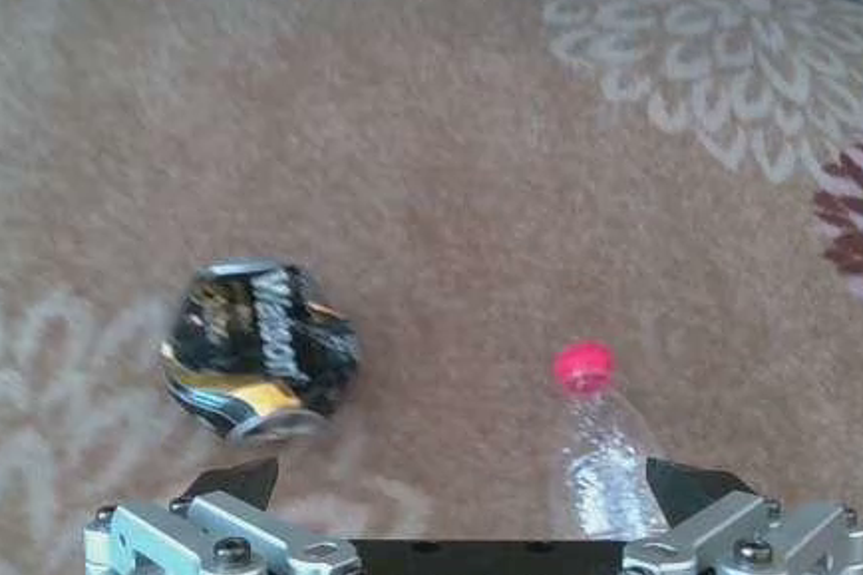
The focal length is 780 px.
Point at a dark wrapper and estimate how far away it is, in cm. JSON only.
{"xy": [259, 351], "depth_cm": 40.7}
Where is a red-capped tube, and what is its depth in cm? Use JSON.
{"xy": [595, 448], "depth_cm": 42.9}
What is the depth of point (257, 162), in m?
0.517
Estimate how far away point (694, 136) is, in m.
0.596
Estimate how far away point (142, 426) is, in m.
0.408
